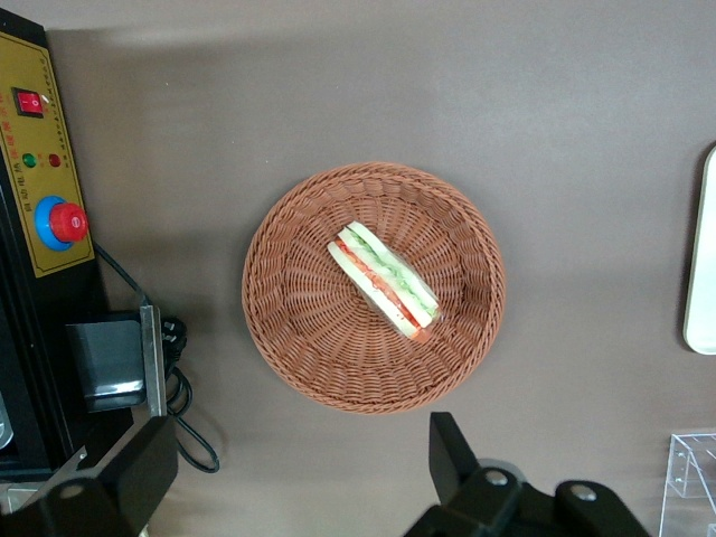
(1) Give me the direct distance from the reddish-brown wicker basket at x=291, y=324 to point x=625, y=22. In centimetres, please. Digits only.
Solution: 50.1
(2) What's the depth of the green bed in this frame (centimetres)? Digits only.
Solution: Green bed not found
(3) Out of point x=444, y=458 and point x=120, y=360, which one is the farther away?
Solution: point x=120, y=360
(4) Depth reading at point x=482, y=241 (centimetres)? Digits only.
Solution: 46.1
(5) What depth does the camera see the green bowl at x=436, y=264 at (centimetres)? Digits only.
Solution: Not in the image
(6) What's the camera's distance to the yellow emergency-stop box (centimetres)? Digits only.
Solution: 43.9
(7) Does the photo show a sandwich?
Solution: Yes
